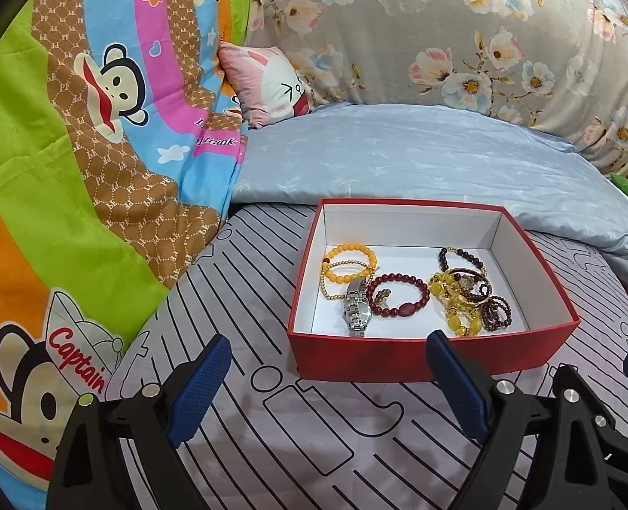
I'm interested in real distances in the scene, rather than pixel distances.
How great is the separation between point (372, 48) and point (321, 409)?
113.1 centimetres

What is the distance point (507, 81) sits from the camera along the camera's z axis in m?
0.68

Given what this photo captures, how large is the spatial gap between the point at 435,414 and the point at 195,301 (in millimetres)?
259

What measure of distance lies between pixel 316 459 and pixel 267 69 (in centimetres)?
98.8

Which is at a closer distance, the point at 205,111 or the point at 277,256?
the point at 277,256

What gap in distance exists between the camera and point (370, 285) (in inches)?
10.38

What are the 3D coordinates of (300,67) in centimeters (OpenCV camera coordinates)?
(-6.5, -79.3, 91.1)

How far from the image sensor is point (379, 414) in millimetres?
166

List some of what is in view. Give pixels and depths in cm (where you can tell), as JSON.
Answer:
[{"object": "dark red bracelet", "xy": [397, 295]}, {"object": "blue quilt", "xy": [412, 161], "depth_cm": 46.4}, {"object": "red box", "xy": [412, 359], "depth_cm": 15.6}, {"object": "striped sheet", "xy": [249, 431], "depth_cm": 16.2}, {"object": "watch", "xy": [357, 309], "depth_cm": 23.5}]

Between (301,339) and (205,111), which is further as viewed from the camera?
(205,111)

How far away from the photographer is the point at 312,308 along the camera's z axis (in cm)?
23.8

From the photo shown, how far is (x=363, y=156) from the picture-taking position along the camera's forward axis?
487 mm

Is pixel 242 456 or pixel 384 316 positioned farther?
pixel 384 316

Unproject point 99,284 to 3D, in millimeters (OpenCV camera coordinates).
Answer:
(-230, 30, 212)

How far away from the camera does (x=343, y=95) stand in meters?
0.97

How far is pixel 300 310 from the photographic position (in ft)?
0.63

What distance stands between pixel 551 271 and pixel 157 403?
0.947 feet

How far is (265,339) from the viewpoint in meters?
0.23
